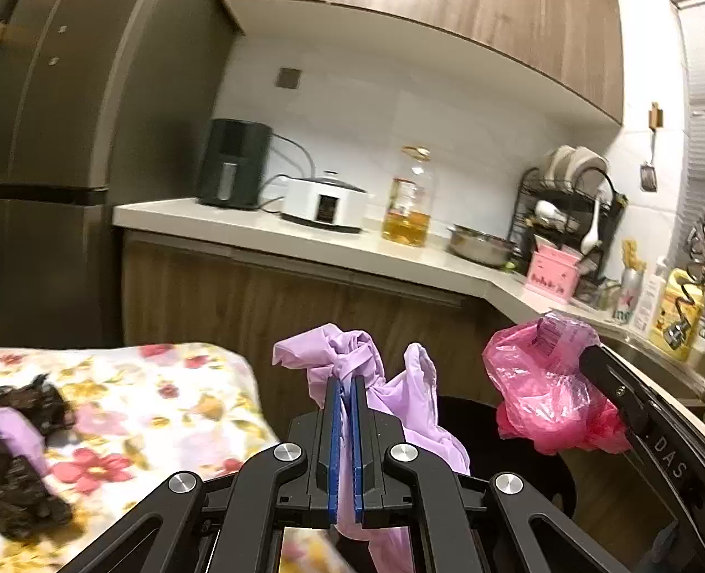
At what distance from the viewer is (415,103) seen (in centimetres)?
122.6

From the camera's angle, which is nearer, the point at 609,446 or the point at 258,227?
the point at 609,446

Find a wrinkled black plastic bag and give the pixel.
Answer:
(3, 453)

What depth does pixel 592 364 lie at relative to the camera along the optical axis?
0.152m

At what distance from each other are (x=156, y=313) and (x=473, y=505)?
93.9cm

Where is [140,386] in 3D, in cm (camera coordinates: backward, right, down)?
(-37.3, -28.4, 13.1)

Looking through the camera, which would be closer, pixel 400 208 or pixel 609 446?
pixel 609 446

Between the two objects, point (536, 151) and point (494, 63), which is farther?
point (536, 151)

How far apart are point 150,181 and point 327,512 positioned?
1.076 meters

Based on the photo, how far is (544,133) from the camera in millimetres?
1265

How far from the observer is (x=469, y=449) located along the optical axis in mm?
384

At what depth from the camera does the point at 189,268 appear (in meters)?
0.787

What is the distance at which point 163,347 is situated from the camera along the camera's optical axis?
0.471 meters

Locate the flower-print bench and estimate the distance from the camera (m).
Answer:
(140, 395), 0.358 m

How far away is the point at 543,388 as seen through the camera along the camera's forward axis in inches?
6.50

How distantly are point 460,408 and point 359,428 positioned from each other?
1.104 ft

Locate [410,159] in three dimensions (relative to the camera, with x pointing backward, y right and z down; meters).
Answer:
(-1.103, 0.200, -0.440)

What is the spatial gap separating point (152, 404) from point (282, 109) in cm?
121.1

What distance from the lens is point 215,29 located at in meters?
0.878
